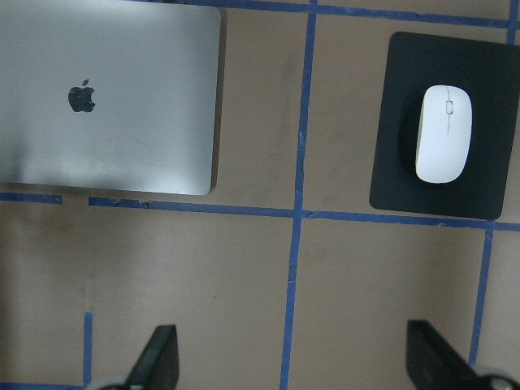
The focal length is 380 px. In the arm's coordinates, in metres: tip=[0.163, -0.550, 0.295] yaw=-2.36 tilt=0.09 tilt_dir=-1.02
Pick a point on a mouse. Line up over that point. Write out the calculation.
Mouse: pixel (447, 113)
Spot straight below the gripper: (267, 236)
Error right in the picture ~ 0.204 m
Error up in the picture ~ 0.137 m
Picture right, in the arm's axes = (cos(yaw), sin(yaw)) = (cos(-2.36), sin(-2.36)) = (-0.710, -0.704)
Picture up, in the arm's axes = (-sin(yaw), cos(yaw)) = (0.704, -0.710)
Move = error right * picture right + error up * picture up = 0.204 * (-0.710, -0.704) + 0.137 * (0.704, -0.710) = (-0.048, -0.241) m
New position = tip + move = (0.163, -0.550) + (-0.048, -0.241) = (0.115, -0.791) m
Length of the move = sqrt((-0.048)**2 + (-0.241)**2) = 0.246 m
Lined up already (within 0.02 m)? 0.246 >= 0.02, so no
